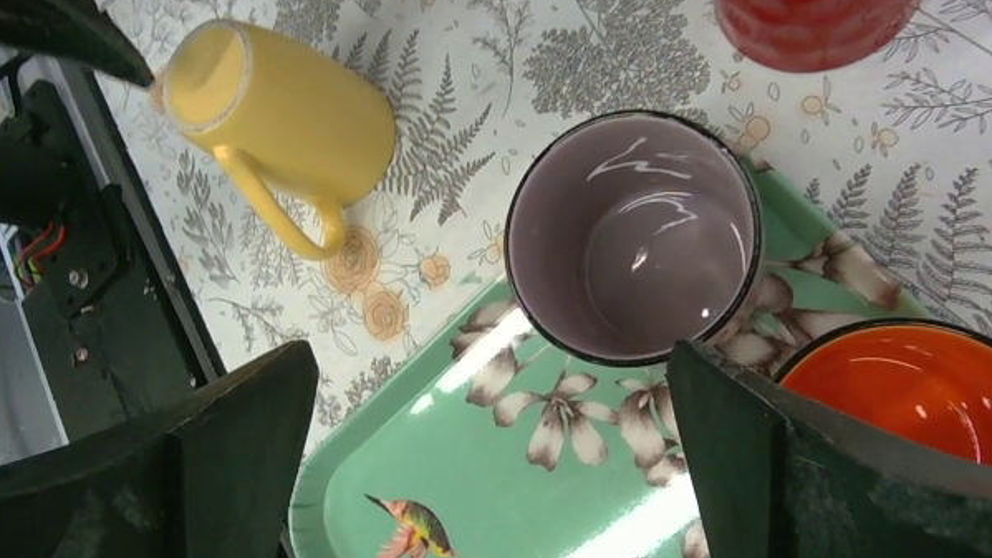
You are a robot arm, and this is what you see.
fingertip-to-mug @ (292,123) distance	8.4 inches
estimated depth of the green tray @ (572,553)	11.8 inches
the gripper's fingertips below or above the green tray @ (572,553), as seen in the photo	Above
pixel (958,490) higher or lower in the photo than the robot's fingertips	Lower
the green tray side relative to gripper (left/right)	Right
